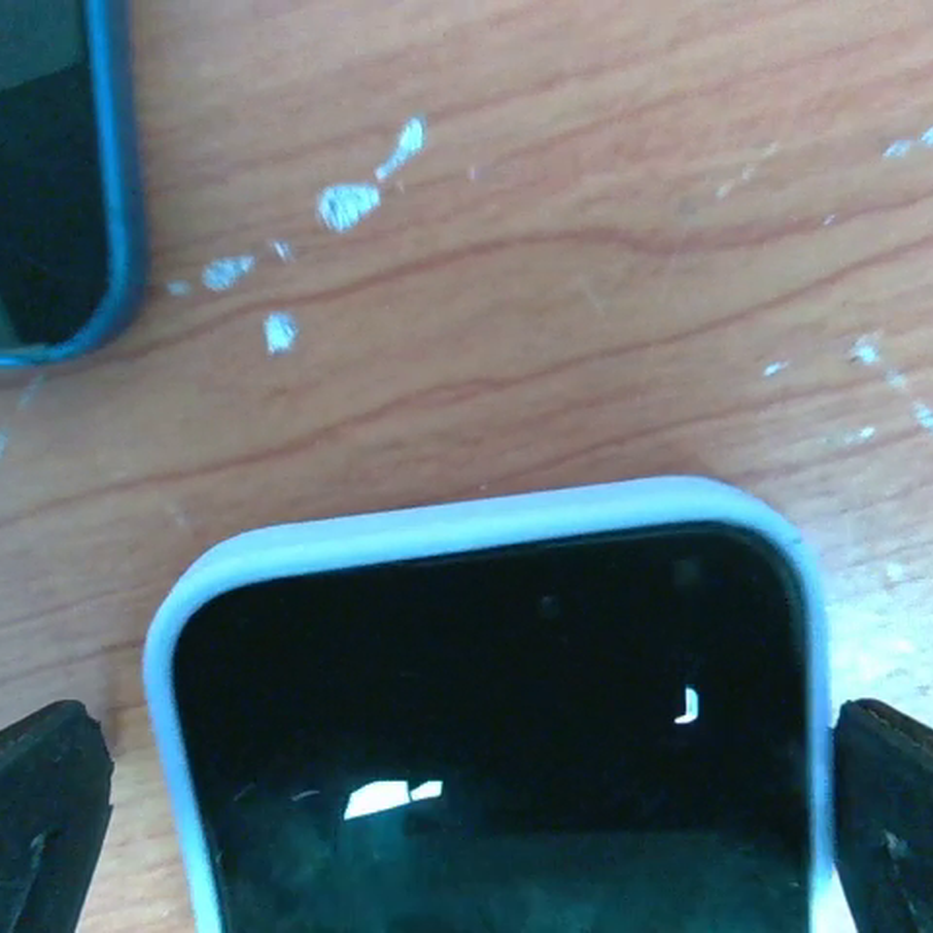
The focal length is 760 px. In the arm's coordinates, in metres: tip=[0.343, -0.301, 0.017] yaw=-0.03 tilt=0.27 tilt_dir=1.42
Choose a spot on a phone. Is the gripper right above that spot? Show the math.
Phone: at (539, 710)
Where the gripper would land: (463, 747)
Error right in the picture: about 0.008 m
Error up in the picture: about 0.008 m
Picture right, in the arm's axes = (cos(yaw), sin(yaw)) = (cos(-0.03), sin(-0.03)) = (1.000, -0.030)
Picture up, in the arm's axes = (-sin(yaw), cos(yaw)) = (0.030, 1.000)
Move = error right * picture right + error up * picture up = 0.008 * (1.000, -0.030) + 0.008 * (0.030, 1.000) = (0.008, 0.008) m
Target = tip + move = (0.343, -0.301) + (0.008, 0.008) = (0.351, -0.293) m
Distance to move = sqrt(0.008^2 + 0.008^2) = 0.011 m
Lined up (within 0.02 m)? 0.011 < 0.02, so yes
